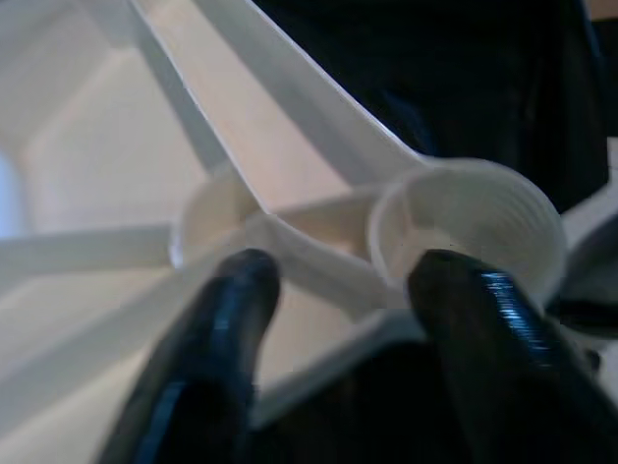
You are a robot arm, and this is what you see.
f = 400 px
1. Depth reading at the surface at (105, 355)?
approx. 5.0 inches
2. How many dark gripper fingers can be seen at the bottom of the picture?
There are two dark gripper fingers.
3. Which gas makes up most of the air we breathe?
Nitrogen
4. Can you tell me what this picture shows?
A blurry close-up shows two dark gripper fingers reaching towards a pale, divided tray with round, cup-like shapes in it, against a mostly black background.
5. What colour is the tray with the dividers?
White or off-white
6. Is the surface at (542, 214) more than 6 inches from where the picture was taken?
no
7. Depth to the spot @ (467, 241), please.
approx. 4.5 inches
